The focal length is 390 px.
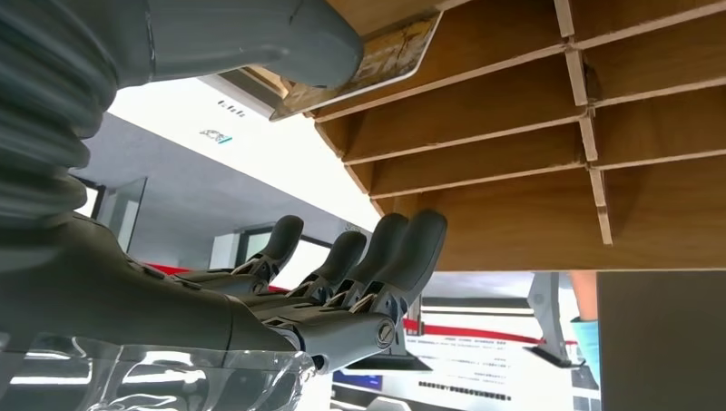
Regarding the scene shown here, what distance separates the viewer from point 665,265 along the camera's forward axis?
164mm

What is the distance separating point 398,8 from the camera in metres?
0.128

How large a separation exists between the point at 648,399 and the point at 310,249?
3646 mm

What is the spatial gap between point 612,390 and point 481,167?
167 millimetres

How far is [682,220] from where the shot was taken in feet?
0.545

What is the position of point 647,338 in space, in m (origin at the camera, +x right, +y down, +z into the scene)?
(0.171, 0.080, 0.235)

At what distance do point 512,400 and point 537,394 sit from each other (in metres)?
0.392

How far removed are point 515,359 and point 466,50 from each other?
262.27 inches

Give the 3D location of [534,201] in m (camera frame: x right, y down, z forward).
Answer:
(0.088, -0.002, 0.201)

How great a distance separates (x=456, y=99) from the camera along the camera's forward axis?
0.532 ft

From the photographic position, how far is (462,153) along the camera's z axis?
177 millimetres

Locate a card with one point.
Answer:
(371, 65)

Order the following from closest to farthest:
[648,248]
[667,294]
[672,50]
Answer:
1. [672,50]
2. [648,248]
3. [667,294]

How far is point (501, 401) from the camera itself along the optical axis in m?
5.880

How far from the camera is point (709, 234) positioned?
16.0 cm

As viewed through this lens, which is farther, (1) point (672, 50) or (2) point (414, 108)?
(2) point (414, 108)

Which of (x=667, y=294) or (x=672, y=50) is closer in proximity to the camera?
(x=672, y=50)

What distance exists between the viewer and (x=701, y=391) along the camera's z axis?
8.27 inches
